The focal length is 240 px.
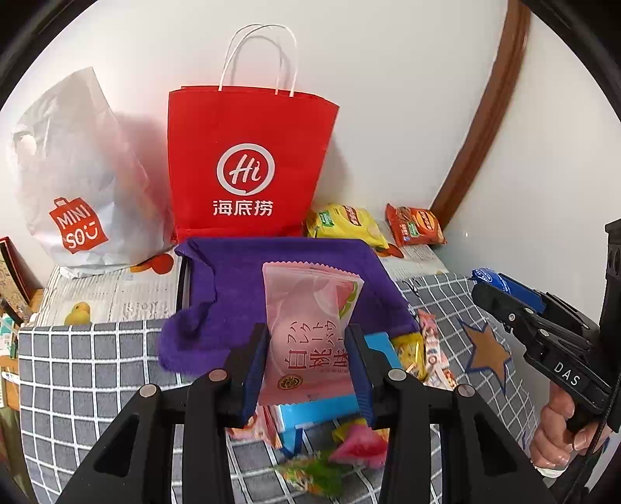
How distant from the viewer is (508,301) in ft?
0.379

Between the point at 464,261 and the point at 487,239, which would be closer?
the point at 487,239

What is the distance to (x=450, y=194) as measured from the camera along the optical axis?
22.97 inches

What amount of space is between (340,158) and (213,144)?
279mm

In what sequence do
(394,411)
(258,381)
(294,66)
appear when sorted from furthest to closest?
(294,66) > (258,381) > (394,411)

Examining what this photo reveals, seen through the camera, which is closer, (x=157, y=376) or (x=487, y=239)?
(x=157, y=376)

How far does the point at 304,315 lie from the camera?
0.365 ft

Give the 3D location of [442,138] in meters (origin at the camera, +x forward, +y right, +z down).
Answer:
(0.471, 0.349, -0.335)

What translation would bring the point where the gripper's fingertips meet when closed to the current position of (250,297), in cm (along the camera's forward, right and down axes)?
(21.3, -8.2, 0.7)

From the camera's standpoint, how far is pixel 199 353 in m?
0.230

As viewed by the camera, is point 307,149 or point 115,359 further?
point 307,149

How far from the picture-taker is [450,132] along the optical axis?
0.460 m

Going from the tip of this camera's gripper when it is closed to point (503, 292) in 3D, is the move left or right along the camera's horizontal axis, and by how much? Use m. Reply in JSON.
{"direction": "right", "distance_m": 0.135}

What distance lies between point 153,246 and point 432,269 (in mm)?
590

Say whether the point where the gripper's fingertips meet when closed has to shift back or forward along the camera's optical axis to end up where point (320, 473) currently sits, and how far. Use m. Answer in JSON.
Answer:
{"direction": "forward", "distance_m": 0.024}

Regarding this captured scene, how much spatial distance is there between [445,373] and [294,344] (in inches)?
11.92

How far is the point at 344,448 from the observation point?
17.7cm

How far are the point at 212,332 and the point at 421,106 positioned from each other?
1.946 ft

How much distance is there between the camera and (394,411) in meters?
0.062

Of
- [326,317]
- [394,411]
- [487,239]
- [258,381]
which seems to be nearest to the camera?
[394,411]

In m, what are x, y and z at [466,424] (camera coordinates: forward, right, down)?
(0.046, 0.047, 0.045)

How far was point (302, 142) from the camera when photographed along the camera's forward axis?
0.300m

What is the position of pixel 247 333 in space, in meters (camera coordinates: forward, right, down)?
(0.300, -0.078, 0.085)

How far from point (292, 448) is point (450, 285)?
1.560 feet

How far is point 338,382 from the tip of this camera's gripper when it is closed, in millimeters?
34

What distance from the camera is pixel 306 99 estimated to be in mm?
252

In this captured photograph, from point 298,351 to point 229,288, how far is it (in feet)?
0.863
